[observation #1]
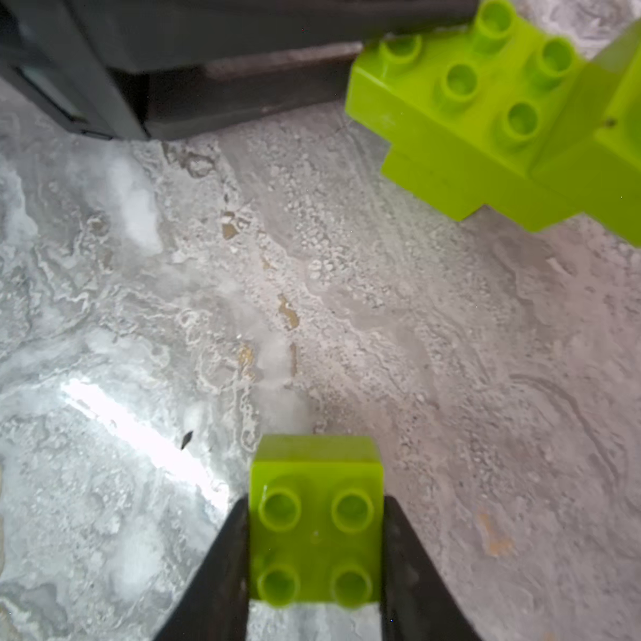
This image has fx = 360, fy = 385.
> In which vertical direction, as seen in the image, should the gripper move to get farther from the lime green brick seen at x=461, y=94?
down
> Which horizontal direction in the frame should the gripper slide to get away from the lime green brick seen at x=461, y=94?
left
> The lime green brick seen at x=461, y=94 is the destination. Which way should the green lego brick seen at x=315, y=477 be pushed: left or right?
right
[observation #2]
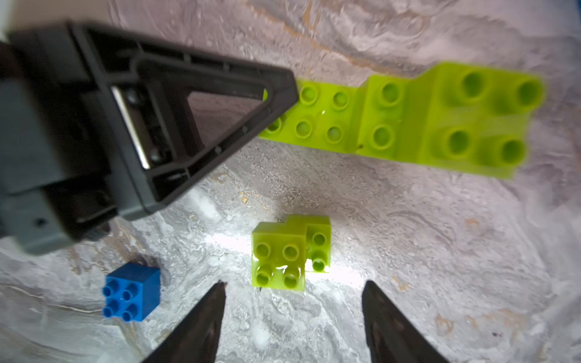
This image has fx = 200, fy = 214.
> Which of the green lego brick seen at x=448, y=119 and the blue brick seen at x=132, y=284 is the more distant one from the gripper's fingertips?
the blue brick
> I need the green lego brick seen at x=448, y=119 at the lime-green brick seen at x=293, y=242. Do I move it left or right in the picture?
left
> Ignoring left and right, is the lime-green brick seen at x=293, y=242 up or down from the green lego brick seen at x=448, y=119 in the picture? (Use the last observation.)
down
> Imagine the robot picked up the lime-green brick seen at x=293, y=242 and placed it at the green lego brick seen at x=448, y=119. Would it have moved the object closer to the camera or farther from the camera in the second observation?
closer
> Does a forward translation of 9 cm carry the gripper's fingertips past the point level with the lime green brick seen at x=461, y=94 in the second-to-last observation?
yes
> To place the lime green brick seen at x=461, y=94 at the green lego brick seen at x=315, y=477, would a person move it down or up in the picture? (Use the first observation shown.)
down
